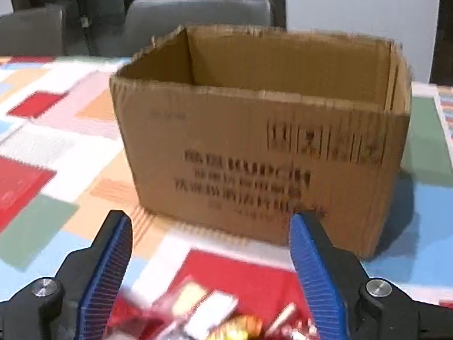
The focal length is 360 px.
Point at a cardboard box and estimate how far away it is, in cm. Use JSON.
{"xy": [246, 127], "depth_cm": 25.1}
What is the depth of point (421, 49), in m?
1.191
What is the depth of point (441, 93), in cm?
50.4
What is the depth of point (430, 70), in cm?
121.8
